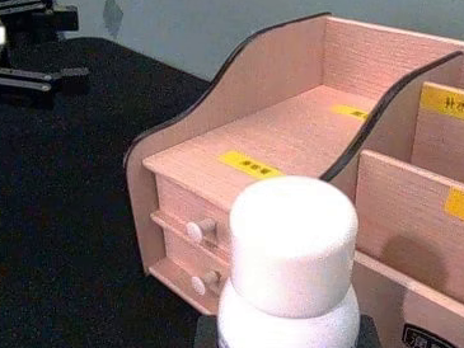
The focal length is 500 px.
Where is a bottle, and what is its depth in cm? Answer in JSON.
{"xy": [289, 307], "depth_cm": 12.4}
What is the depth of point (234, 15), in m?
0.581
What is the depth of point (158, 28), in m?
0.711
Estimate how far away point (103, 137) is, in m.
0.513
